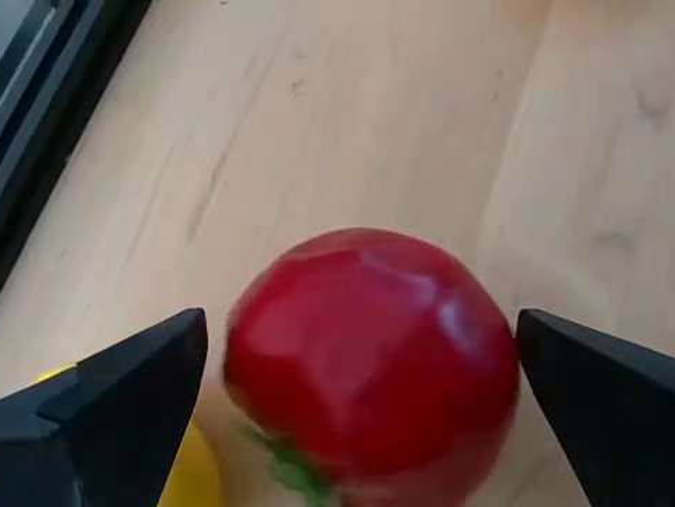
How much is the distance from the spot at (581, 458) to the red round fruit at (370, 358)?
4.5 centimeters
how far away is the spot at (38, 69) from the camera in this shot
16.8 centimeters
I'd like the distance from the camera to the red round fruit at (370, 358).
9.0 centimeters
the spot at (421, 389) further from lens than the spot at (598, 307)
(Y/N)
N
